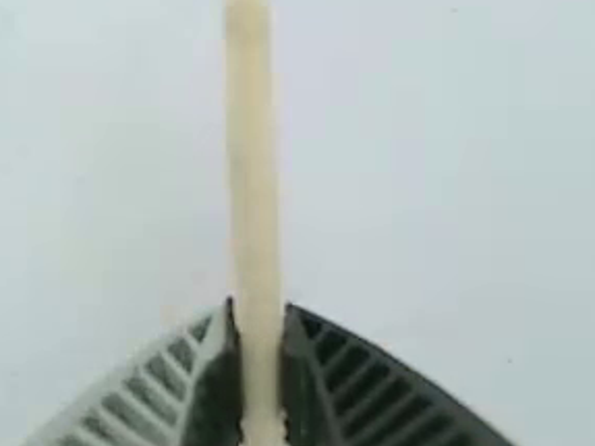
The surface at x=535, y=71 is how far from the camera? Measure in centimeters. 41.7cm from the camera.
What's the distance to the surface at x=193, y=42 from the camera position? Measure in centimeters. Somewhere near 38.9cm.
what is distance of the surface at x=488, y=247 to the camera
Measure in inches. Roughly 19.2in.
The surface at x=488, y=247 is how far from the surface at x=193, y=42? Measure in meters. Best guess: 0.193m.
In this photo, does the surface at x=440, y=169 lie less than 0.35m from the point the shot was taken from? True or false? false
